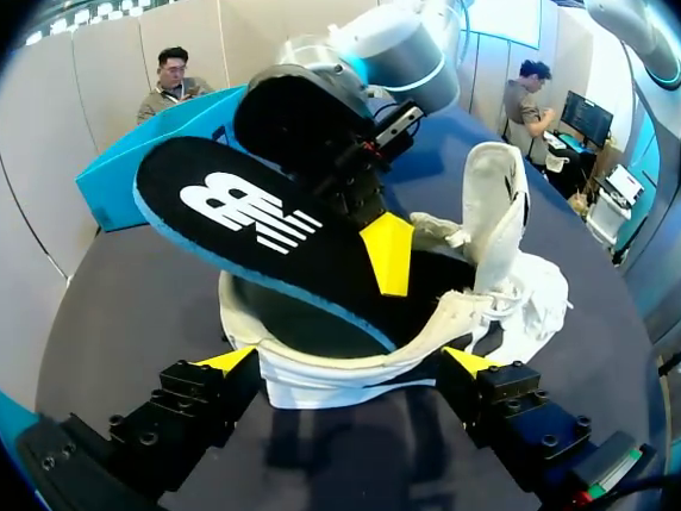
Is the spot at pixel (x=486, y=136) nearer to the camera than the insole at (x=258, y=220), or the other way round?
insole at (x=258, y=220)

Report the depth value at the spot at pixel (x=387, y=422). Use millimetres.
157

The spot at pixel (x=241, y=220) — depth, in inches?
3.4

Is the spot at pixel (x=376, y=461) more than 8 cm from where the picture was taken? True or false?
true

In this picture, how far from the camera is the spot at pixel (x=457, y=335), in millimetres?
110

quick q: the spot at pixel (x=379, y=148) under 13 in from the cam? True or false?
true

